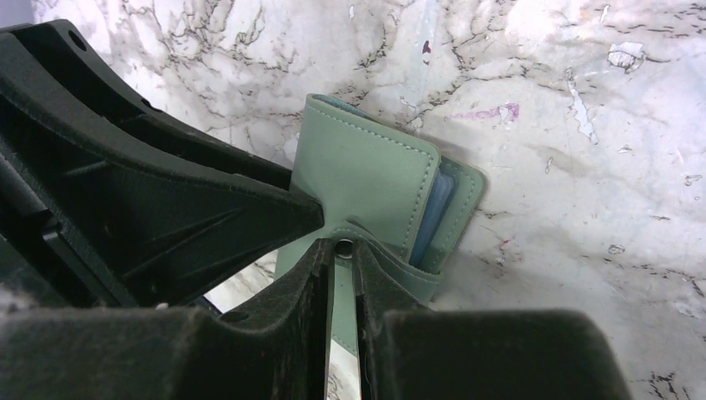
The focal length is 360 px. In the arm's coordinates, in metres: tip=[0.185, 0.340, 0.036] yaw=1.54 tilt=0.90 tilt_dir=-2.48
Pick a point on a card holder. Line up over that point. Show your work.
Card holder: pixel (369, 167)
Going straight down, the gripper lands at: (377, 233)
Error right in the picture ≈ 0.009 m (measured in the arm's xy plane; from this camera angle, the point appears left of the landing spot)
Error up in the picture ≈ 0.033 m
Picture right, in the arm's axes = (cos(yaw), sin(yaw)) = (cos(1.54), sin(1.54)) = (0.031, 1.000)
Picture up, in the arm's axes = (-sin(yaw), cos(yaw)) = (-1.000, 0.031)
Move = error right × picture right + error up × picture up = 0.009 × (0.031, 1.000) + 0.033 × (-1.000, 0.031) = (-0.033, 0.010) m
Target = tip + move = (0.185, 0.340) + (-0.033, 0.010) = (0.152, 0.350) m
Length of the move = √((-0.033)² + 0.010²) = 0.034 m
Lined up before moving (within 0.02 m)? 0.034 ≥ 0.02, so no
